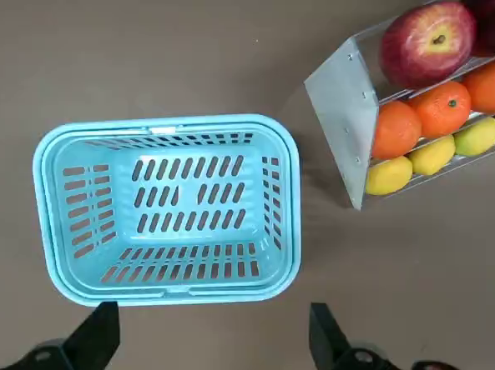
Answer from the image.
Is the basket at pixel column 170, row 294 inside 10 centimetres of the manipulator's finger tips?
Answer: no
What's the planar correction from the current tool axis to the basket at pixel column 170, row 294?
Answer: left 7.7 centimetres / down 10.0 centimetres
